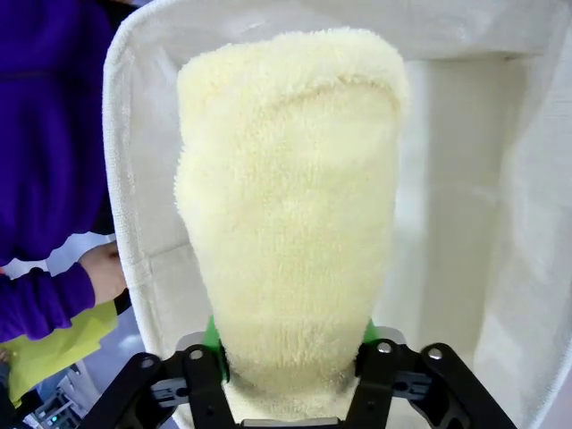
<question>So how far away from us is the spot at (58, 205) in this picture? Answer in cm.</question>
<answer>31.5 cm</answer>
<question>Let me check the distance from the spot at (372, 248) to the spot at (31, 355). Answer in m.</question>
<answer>1.579 m</answer>
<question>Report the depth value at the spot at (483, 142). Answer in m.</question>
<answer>0.188 m</answer>
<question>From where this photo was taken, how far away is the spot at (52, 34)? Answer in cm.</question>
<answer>24.1 cm</answer>
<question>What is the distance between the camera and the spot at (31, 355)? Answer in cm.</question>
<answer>101.6 cm</answer>
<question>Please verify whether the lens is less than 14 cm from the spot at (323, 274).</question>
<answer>yes</answer>
